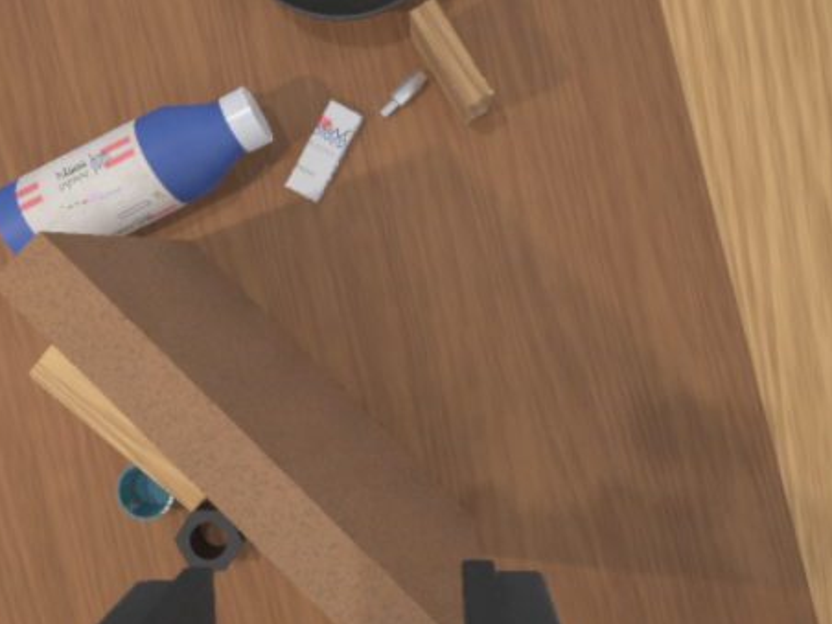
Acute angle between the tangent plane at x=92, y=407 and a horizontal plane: 0°
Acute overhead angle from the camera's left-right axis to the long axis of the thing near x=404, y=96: 44°
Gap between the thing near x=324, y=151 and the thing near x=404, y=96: 9 millimetres
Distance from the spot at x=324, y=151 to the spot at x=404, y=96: 51 millimetres
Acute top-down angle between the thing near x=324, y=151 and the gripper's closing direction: 59°
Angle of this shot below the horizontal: 85°
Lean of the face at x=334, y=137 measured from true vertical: 90°
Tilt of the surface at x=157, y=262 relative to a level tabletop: 90°
